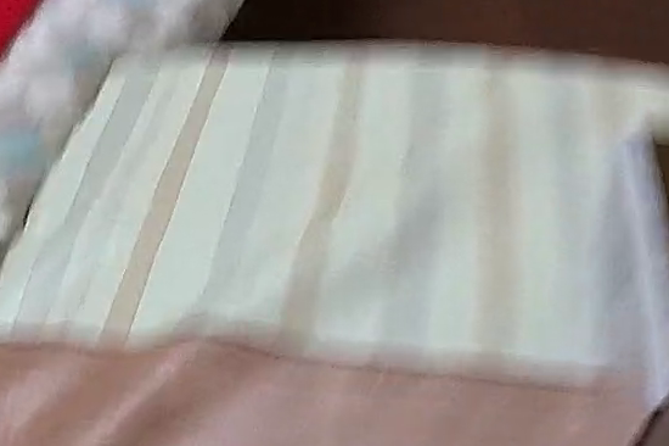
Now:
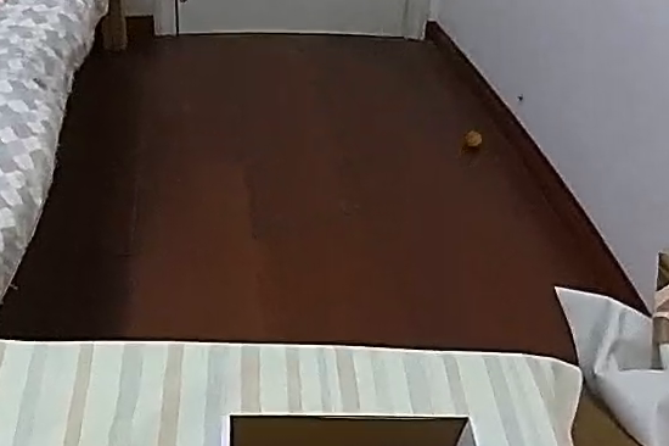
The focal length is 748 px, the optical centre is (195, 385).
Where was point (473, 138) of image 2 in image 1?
out of view
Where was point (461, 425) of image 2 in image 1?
out of view
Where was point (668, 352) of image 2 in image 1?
out of view
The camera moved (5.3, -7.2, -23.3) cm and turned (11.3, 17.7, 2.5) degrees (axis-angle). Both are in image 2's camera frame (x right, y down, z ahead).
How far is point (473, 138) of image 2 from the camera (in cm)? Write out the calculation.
Same point in image 1: out of view, so can't triangulate
Depth by eye ≈ 181.3 cm
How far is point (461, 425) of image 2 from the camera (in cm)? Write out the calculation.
Same point in image 1: out of view, so can't triangulate
Depth by eye ≈ 51.5 cm
